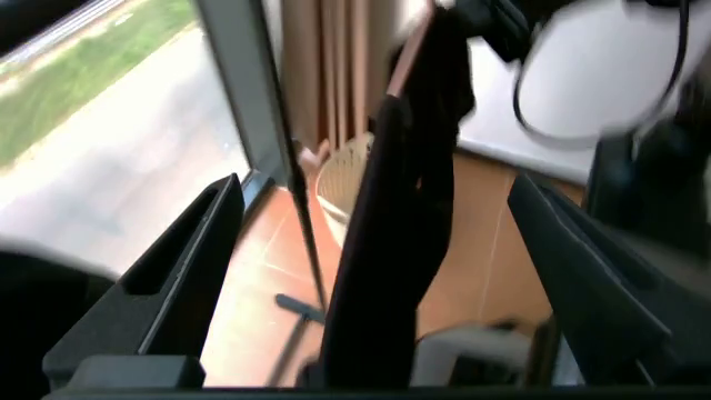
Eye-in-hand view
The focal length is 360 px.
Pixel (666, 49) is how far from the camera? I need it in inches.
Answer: Around 41.1 inches.
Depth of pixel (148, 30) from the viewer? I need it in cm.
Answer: It's roughly 95.1 centimetres from the lens.
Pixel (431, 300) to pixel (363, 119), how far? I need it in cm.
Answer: Roughly 78.6 centimetres in a straight line.
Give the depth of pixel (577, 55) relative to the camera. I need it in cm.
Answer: That's 114.9 centimetres.
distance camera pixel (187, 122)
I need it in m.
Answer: Roughly 1.184 metres from the viewpoint.
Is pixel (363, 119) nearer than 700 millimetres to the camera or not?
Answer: no
